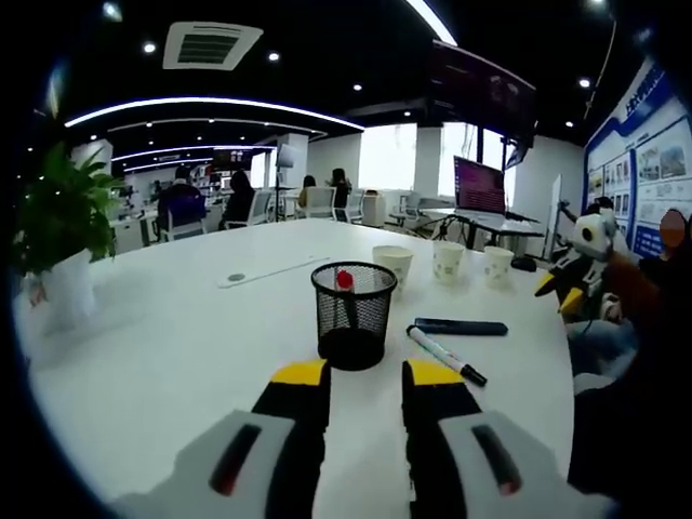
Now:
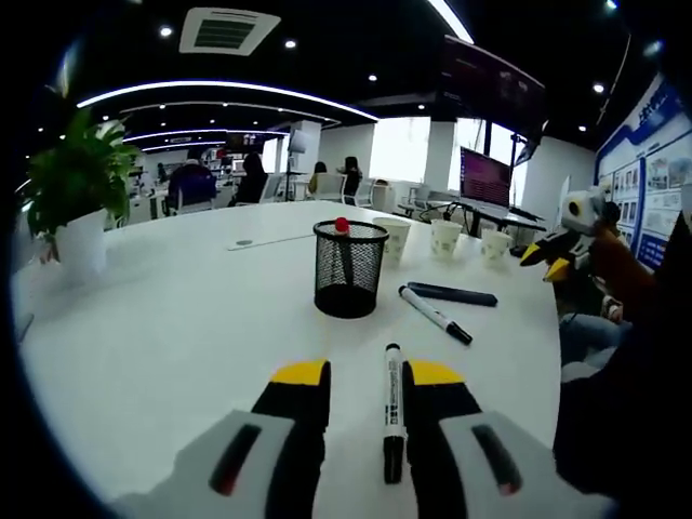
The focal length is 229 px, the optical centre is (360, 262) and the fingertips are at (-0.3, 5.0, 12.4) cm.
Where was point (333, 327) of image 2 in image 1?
[340, 376]
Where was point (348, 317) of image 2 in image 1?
[355, 369]
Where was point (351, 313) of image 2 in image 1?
[359, 365]
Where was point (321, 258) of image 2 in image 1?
[322, 306]
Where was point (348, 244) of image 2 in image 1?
[353, 299]
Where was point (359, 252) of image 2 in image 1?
[366, 306]
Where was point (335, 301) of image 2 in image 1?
[340, 349]
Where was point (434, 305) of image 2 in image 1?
[444, 345]
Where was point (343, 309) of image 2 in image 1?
[349, 361]
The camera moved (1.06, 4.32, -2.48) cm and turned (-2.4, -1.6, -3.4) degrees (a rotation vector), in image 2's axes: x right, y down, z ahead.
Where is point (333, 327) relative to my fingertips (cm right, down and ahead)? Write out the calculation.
In image 1: (340, 376)
Lens distortion: too large to triangulate
Estimated depth ≈ 24.7 cm
Right of the camera ≈ -3.0 cm
Down from the camera ≈ 7.2 cm
From the fingertips = (right, down, depth) − fingertips = (-3.0, 7.2, 24.7) − (-0.3, 5.0, 12.4) = (-2.7, 2.2, 12.3) cm
Between the fingers? no
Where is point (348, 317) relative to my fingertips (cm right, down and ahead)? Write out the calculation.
In image 1: (355, 369)
Lens distortion: too large to triangulate
Estimated depth ≈ 26.5 cm
Right of the camera = (x − centre x) × depth ÷ focal length = (348 − 360) × 26.5 ÷ 229 = -1.4 cm
Down from the camera = (y − centre y) × depth ÷ focal length = (317 − 262) × 26.5 ÷ 229 = 6.4 cm
From the fingertips = (right, down, depth) − fingertips = (-1.4, 6.4, 26.5) − (-0.3, 5.0, 12.4) = (-1.1, 1.4, 14.1) cm
Between the fingers? no
